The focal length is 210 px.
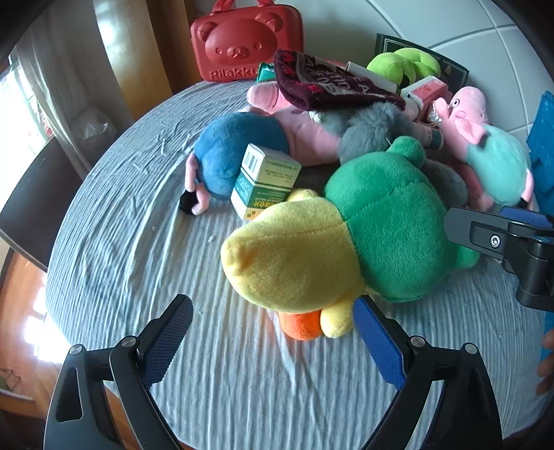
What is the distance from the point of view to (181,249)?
21.5cm

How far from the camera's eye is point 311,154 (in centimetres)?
20.7

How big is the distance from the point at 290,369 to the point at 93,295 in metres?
0.245

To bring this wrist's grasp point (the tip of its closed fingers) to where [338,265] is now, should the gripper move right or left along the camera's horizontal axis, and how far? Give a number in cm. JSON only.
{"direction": "right", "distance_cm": 3.7}

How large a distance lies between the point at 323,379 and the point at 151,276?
0.195 metres

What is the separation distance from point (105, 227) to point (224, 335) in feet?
0.788

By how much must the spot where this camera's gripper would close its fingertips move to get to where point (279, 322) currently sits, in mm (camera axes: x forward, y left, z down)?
(40, -6, 38)

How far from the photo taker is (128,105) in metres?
0.657

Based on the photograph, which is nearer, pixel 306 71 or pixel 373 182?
pixel 373 182

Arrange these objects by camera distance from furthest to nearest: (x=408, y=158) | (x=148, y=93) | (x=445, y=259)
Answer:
1. (x=148, y=93)
2. (x=408, y=158)
3. (x=445, y=259)

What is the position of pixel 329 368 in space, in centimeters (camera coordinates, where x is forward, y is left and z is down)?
(14.7, -4.6, 10.8)

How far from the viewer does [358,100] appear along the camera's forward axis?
0.533ft

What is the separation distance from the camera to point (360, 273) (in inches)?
4.92

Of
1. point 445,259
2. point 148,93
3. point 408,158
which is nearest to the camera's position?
point 445,259

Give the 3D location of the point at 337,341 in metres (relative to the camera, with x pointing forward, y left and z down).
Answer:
(0.158, -0.054, 0.088)

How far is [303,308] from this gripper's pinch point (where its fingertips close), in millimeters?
22

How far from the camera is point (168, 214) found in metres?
0.242

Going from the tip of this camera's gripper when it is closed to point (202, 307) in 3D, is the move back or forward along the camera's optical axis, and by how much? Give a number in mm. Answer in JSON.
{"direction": "forward", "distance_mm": 51}

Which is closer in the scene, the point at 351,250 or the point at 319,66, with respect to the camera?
the point at 351,250

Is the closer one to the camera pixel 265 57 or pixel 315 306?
pixel 315 306

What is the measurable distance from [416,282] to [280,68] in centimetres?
27.8

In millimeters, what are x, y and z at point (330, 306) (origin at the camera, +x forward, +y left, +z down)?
(128, -37, 45)

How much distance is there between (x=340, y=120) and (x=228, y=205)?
15.2 centimetres

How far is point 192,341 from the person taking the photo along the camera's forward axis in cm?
16.5

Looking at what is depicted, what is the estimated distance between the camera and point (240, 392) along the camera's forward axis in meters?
0.140

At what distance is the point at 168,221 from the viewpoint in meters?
0.236

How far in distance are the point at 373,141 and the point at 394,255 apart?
0.108 m
